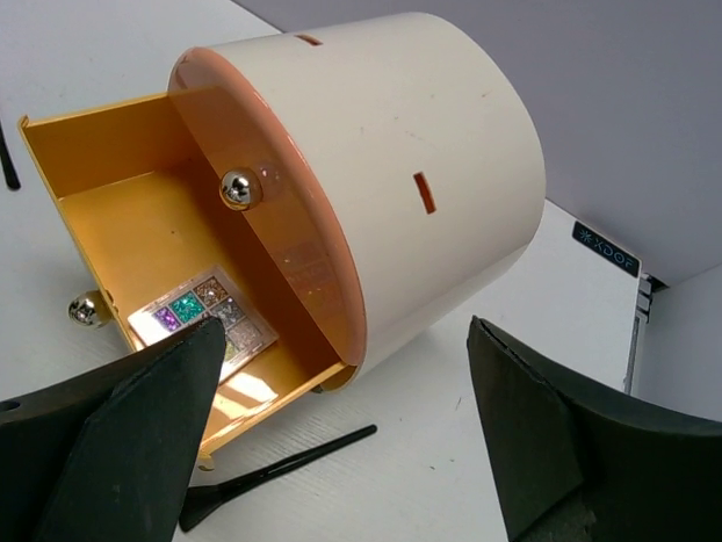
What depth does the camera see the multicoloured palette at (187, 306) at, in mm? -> 313
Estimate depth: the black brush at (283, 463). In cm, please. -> 38.1
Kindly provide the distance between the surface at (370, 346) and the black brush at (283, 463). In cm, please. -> 19.4
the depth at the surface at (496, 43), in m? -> 0.504
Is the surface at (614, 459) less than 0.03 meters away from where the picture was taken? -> no
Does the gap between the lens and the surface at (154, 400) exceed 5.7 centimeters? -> yes
